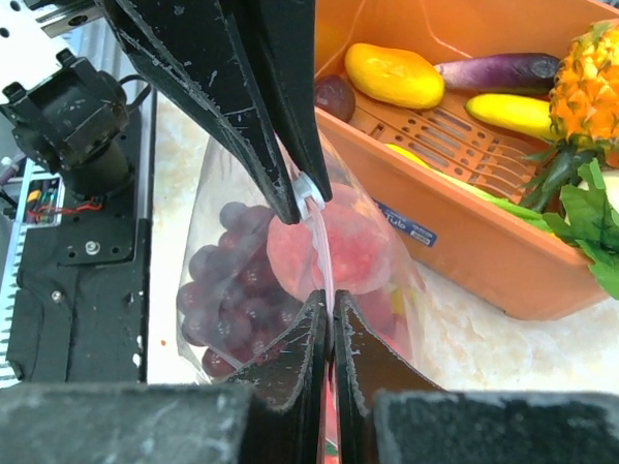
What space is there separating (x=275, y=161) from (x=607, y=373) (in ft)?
1.412

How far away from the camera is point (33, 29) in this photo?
0.341 meters

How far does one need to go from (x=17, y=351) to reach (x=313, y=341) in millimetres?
409

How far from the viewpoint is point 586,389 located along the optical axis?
1.306 feet

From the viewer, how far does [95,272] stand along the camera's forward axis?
0.448 m

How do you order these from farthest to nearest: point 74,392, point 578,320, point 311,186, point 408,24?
point 408,24 > point 578,320 > point 311,186 > point 74,392

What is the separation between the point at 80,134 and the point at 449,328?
368 mm

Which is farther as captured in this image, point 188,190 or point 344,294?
point 188,190

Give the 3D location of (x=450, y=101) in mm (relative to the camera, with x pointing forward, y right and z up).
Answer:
(533, 172, 159)

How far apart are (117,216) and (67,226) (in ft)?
0.156

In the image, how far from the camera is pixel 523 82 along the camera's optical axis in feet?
1.483

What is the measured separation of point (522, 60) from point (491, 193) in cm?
14.1

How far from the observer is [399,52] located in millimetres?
501

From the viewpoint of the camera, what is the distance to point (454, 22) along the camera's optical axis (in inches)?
19.54

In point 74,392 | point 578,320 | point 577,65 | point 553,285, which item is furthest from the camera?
point 578,320

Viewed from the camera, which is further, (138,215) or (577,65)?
(138,215)

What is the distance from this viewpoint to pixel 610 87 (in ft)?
1.093

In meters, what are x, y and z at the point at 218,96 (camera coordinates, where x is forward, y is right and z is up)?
(0.115, -0.023, 0.034)

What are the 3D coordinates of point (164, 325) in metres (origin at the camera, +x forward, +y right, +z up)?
(0.428, -0.134, -0.087)

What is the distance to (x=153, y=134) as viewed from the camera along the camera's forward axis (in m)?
0.534

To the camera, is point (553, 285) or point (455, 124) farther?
point (455, 124)

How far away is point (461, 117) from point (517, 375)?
0.985ft

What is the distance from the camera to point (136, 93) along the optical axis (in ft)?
1.806
